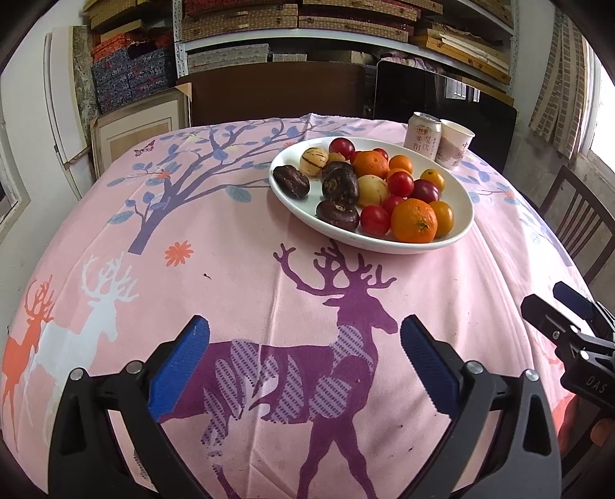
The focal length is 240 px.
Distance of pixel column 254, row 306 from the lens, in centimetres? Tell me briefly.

Pixel column 254, row 306 sits 18.0 cm from the camera.

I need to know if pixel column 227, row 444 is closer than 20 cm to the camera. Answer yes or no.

yes

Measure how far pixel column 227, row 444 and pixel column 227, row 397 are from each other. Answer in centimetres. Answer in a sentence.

A straight line from pixel column 227, row 444 to pixel column 227, row 397 would be 3.4 cm long.

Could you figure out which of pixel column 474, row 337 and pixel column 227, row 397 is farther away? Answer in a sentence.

Between pixel column 474, row 337 and pixel column 227, row 397, the greater distance from the camera belongs to pixel column 474, row 337.

